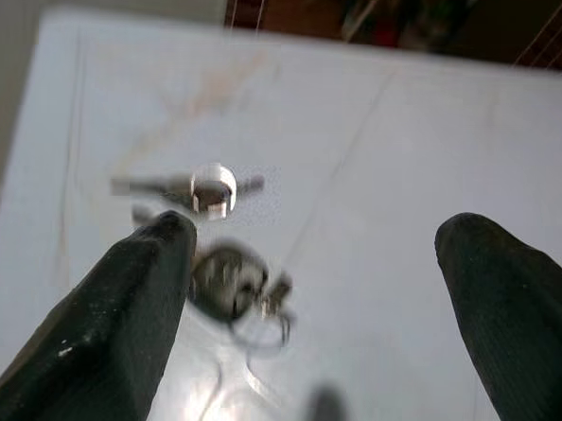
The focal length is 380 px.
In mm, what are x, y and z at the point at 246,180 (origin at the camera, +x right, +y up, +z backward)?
(-21, 18, -229)

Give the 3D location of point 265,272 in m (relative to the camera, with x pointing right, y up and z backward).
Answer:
(-0.008, -0.030, -0.185)

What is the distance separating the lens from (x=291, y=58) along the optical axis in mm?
339

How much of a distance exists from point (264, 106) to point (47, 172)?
0.494 ft

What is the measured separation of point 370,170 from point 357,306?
111 millimetres

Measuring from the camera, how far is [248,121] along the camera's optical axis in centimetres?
26.6

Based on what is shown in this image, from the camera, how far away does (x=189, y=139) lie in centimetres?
23.8

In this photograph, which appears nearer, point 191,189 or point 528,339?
point 528,339

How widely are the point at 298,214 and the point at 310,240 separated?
19mm

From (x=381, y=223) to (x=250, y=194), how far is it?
85mm

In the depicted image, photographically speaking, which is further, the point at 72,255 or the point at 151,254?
the point at 72,255

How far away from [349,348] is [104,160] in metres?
0.16

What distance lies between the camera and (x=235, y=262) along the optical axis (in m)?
0.18

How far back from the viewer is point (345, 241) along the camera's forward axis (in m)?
0.22

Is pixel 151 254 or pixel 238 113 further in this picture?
pixel 238 113

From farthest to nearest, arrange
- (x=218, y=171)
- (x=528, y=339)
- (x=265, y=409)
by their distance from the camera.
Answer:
(x=218, y=171) > (x=265, y=409) > (x=528, y=339)

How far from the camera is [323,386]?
0.17m

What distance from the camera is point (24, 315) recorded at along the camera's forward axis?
0.496 ft

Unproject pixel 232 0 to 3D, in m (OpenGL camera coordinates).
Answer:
(-0.086, 0.369, -0.662)

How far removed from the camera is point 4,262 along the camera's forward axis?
0.16 metres

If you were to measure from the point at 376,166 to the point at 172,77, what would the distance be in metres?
0.16

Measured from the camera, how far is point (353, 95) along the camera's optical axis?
0.33 meters

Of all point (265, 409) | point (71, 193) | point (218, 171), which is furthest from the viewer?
point (218, 171)
